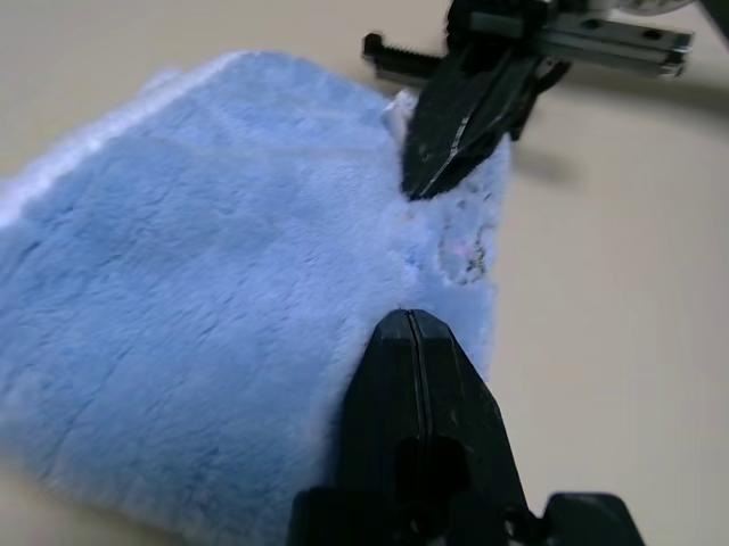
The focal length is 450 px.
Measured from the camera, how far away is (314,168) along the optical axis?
0.141m

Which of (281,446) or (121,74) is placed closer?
(281,446)

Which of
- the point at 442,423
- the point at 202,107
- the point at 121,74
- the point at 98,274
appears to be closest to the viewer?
the point at 442,423

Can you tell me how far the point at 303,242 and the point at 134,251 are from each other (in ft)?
0.140

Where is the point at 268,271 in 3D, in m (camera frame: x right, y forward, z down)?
(-0.025, 0.115, -0.001)

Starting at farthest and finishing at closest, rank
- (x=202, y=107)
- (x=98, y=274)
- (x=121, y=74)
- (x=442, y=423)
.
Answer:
(x=121, y=74)
(x=202, y=107)
(x=98, y=274)
(x=442, y=423)

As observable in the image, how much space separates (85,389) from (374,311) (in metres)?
0.067

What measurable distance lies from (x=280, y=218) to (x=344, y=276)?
0.025 m

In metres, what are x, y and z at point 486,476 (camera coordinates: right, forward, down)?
(0.019, 0.069, 0.031)

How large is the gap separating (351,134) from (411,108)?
32 millimetres

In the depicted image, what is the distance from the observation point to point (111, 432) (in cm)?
8.8

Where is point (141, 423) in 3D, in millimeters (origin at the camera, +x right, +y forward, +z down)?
(-45, 89, 30)

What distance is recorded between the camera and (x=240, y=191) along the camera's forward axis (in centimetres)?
12.8

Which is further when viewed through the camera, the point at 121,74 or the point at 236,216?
the point at 121,74

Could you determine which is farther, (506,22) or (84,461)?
(506,22)

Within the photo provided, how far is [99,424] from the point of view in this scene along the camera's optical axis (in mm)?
88

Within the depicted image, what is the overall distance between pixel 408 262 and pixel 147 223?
71mm

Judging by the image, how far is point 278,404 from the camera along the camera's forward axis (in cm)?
9.6

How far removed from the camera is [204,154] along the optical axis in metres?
0.135

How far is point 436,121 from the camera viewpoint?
17.0 cm

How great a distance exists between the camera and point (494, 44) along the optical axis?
181 mm

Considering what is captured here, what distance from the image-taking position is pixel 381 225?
13.6 centimetres
